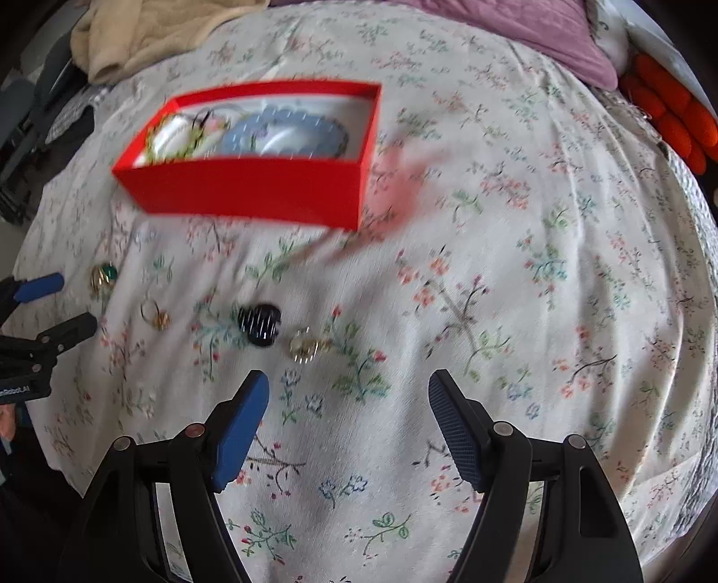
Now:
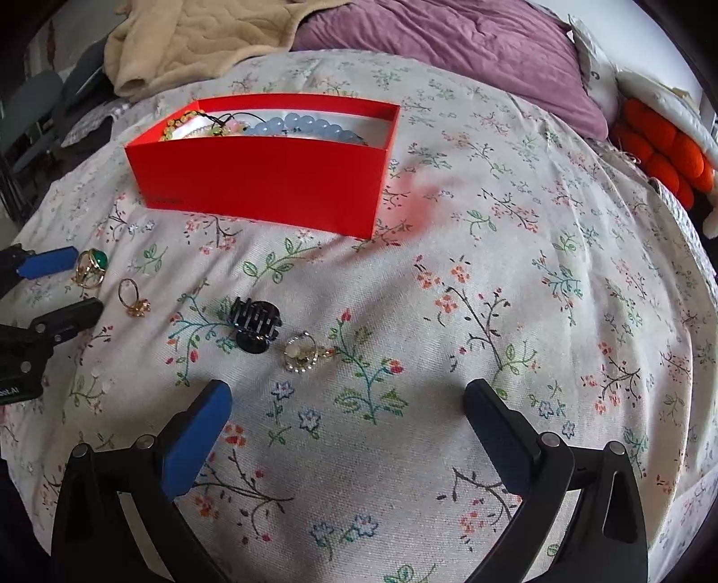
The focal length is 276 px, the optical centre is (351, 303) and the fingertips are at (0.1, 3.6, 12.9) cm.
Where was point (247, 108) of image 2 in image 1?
[225, 100]
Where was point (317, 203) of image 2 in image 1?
[303, 206]
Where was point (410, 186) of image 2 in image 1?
[397, 164]
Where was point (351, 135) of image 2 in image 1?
[332, 124]
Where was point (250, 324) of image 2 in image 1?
[254, 328]
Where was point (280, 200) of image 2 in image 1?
[269, 204]
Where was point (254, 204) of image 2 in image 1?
[246, 208]
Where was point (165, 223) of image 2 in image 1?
[167, 232]
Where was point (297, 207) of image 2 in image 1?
[287, 209]
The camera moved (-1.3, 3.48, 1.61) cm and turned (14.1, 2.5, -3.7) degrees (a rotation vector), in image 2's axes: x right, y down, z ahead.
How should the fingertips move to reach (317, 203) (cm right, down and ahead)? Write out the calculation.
Match in image 1: (303, 206)
Lens distortion: small
Corrected for the turn = (303, 206) rotated by (-14.1, -2.5, 3.7) degrees = (297, 274)
Shift in y = 274 - 203 = 71 px
Pixels from centre = 274 - 303 = -29 px
Depth = (focal length × move down - pixels from centre × move ahead) / shift = (276 × 3.48 - (-29) × 1.61) / 71 = (960.48 - (-46.69)) / 71 = 1007.17 / 71 = 14.2 cm
Right of the camera ≈ -1.9 cm
Down from the camera ≈ -5.4 cm
Offset = (right, down, depth) - fingertips = (-1.9, -5.4, 14.2) - (0.1, 3.6, 12.9) = (-2.0, -9.0, 1.3) cm
Would closing now pinch that exact spot? no
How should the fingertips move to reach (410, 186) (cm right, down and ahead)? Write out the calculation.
Match in image 1: (397, 164)
Lens distortion: large, but it has little effect on this depth
Corrected for the turn = (397, 164) rotated by (-14.1, -2.5, 3.7) degrees = (387, 244)
Shift in y = 244 - 186 = 58 px
Pixels from centre = 244 - 303 = -59 px
Depth = (focal length × move down - pixels from centre × move ahead) / shift = (276 × 3.48 - (-59) × 1.61) / 58 = (960.48 - (-94.99)) / 58 = 1055.47 / 58 = 18.2 cm
Right of the camera ≈ 4.2 cm
Down from the camera ≈ -8.4 cm
Offset = (right, down, depth) - fingertips = (4.2, -8.4, 18.2) - (0.1, 3.6, 12.9) = (4.1, -12.0, 5.3) cm
Would closing now pinch that exact spot? no
